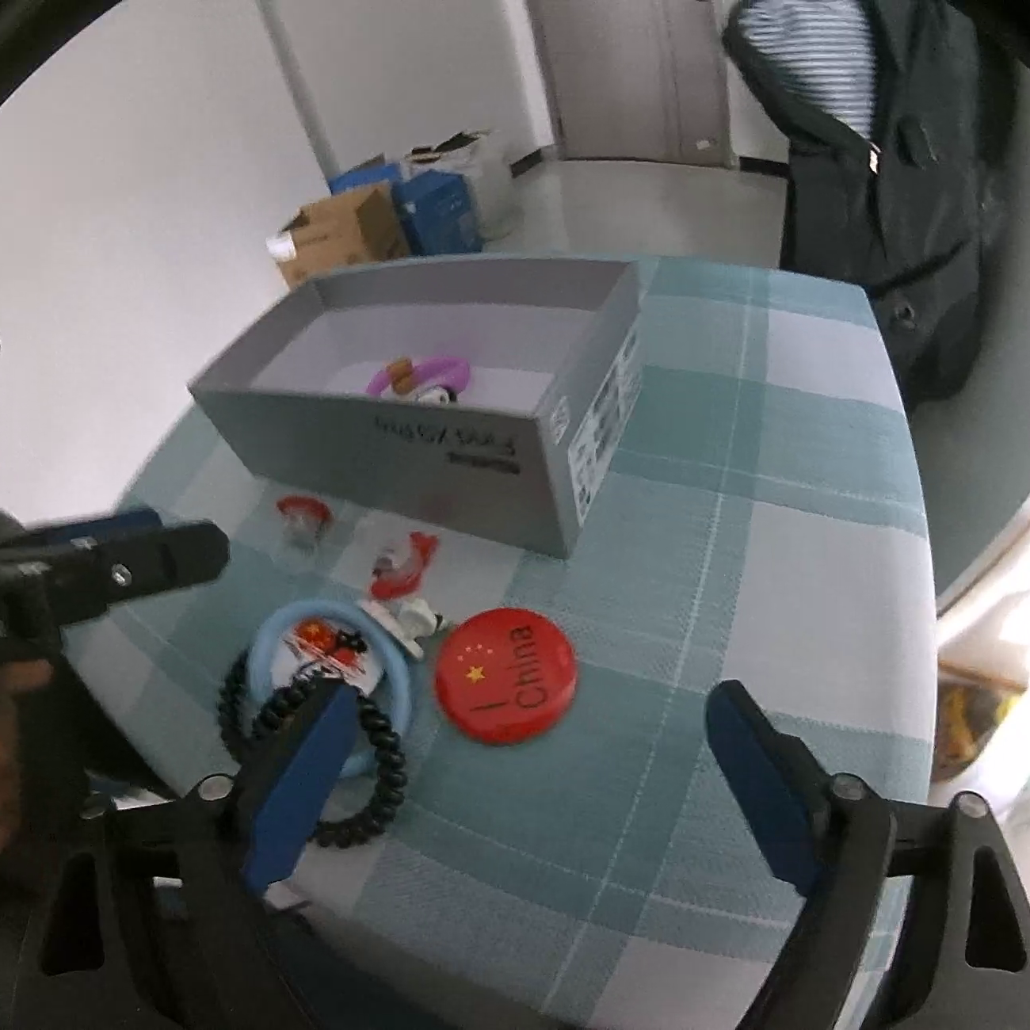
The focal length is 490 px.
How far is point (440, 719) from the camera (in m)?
0.140
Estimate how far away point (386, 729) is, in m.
0.128
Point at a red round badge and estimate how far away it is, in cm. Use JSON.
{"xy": [505, 670], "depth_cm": 13.8}
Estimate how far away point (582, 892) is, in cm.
10.5
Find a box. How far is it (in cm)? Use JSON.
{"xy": [356, 226], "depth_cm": 79.0}
